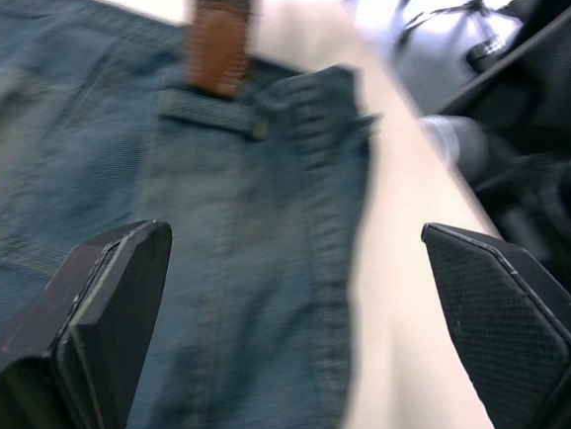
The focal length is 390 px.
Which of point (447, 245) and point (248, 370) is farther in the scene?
point (248, 370)

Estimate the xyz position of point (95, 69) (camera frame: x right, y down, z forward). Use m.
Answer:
(-0.113, -0.086, 0.227)

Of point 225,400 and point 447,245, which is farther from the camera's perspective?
point 225,400

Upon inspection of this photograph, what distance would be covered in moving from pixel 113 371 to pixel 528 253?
0.079 m

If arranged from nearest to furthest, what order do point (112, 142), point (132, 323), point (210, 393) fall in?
point (132, 323) → point (210, 393) → point (112, 142)

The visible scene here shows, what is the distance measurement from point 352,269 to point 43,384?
0.563 feet

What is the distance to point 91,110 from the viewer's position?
0.214 metres

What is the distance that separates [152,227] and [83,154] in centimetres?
13.7

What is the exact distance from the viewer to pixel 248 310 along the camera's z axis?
175 mm

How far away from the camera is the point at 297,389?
158mm

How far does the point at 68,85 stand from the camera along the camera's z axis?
0.218 metres

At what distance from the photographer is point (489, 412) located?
7.5 centimetres

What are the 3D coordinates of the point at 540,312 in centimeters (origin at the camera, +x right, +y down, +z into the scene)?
(4.1, 1.6, 6.3)

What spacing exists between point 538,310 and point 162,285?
0.078 m

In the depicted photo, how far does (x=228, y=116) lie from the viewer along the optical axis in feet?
0.735

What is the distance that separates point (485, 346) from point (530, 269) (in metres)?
0.017

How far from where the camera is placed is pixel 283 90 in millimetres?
241

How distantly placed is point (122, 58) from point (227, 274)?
0.152 meters

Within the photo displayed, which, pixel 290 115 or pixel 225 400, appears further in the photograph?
pixel 290 115

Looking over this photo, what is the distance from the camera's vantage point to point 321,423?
0.152 metres

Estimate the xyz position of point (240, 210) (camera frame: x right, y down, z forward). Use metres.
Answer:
(-0.024, -0.002, 0.205)

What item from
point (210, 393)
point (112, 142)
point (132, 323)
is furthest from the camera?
point (112, 142)

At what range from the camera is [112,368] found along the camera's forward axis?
0.207ft
